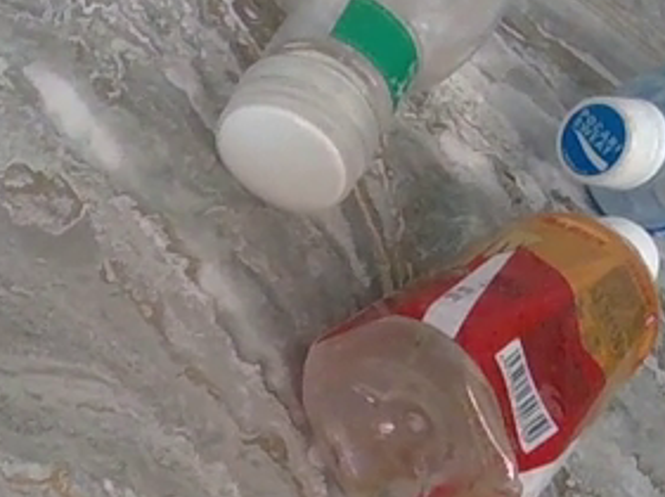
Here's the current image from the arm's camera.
- To get the red-labelled bottle to the horizontal middle of the wrist-camera image, which way does it need to be moved sideways?
- Left
- Is the red-labelled bottle too wide to fit in the gripper, which opens to 0.07 metres?
- Nope
